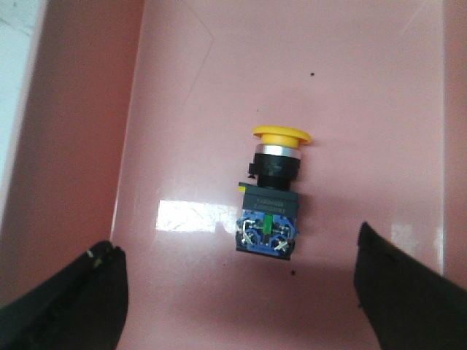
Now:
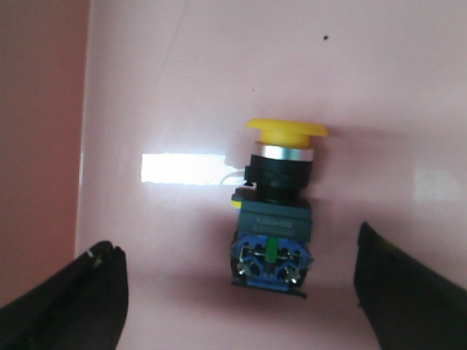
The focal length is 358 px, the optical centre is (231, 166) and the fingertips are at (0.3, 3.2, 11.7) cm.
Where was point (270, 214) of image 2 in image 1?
[267, 196]
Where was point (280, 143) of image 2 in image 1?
[276, 143]
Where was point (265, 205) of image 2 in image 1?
[264, 190]
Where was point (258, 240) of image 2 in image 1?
[257, 216]
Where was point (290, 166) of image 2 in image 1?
[283, 160]
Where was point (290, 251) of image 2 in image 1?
[281, 225]
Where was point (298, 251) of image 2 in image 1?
[287, 226]
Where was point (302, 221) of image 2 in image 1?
[291, 202]
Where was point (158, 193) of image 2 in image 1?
[181, 187]
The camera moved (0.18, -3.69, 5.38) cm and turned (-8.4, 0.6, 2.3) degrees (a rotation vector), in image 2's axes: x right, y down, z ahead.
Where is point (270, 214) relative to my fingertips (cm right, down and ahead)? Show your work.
In image 1: (267, 196)
Lens distortion: small
Corrected for the turn = (267, 196) rotated by (8.4, -0.6, -2.3) degrees = (263, 142)
Parallax in y = 142 - 214 = -72 px
Pixels from centre = 142 - 166 = -24 px
Depth = (focal length × move down - pixels from centre × move ahead) / parallax = (358 × (-3.69) - (-24) × 5.38) / (-72) = (-1321.02 - (-129.12)) / (-72) = -1191.9 / (-72) = 16.6 cm
Right of the camera = (x - centre x) × depth / focal length = (270 - 231) × 16.6 / 358 = 1.8 cm
Down from the camera = (y - centre y) × depth / focal length = (214 - 166) × 16.6 / 358 = 2.2 cm
From the fingertips = (right, down, depth) - fingertips = (1.8, 2.2, 16.6) - (0.3, 3.2, 11.7) = (1.5, -1.0, 4.9) cm
Is that point where the fingertips would close? no
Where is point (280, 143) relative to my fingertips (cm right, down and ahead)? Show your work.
In image 1: (276, 143)
Lens distortion: small
Corrected for the turn = (276, 143) rotated by (8.4, -0.6, -2.3) degrees = (271, 88)
Parallax in y = 88 - 143 = -55 px
Pixels from centre = 88 - 166 = -78 px
Depth = (focal length × move down - pixels from centre × move ahead) / parallax = (358 × (-3.69) - (-78) × 5.38) / (-55) = (-1321.02 - (-419.64)) / (-55) = -901.38 / (-55) = 16.4 cm
Right of the camera = (x - centre x) × depth / focal length = (280 - 231) × 16.4 / 358 = 2.2 cm
Down from the camera = (y - centre y) × depth / focal length = (143 - 166) × 16.4 / 358 = -1.1 cm
From the fingertips = (right, down, depth) - fingertips = (2.2, -1.1, 16.4) - (0.3, 3.2, 11.7) = (1.9, -4.3, 4.7) cm
Is that point where the fingertips would close? no
